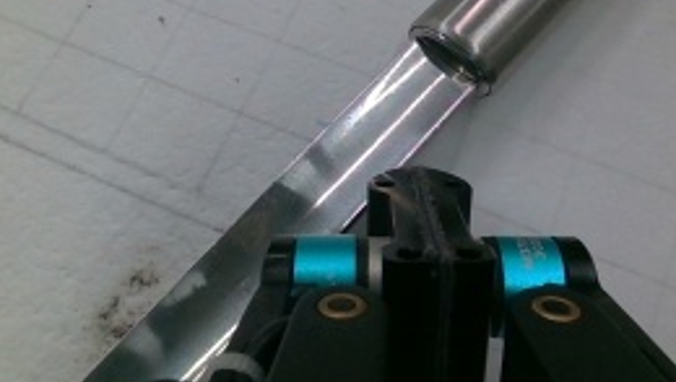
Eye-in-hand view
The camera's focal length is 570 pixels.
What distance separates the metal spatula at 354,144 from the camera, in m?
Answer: roughly 0.102 m
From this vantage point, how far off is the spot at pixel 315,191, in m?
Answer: roughly 0.100 m
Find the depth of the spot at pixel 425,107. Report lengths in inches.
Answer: roughly 4.8 in
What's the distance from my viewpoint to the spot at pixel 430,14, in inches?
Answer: roughly 4.6 in
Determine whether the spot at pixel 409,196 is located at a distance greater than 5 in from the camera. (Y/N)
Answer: N
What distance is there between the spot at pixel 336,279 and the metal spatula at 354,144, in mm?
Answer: roughly 30 mm
